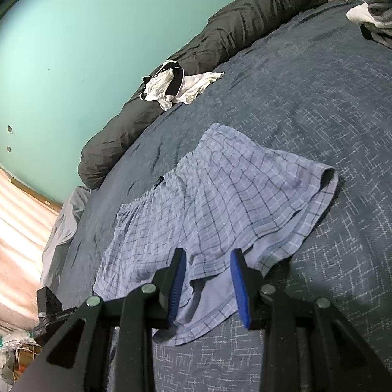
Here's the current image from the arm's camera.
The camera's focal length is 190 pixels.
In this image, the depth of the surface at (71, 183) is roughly 149.9cm.
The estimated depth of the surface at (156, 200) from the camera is 34.0cm.
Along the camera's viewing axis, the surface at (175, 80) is 68.3cm out.
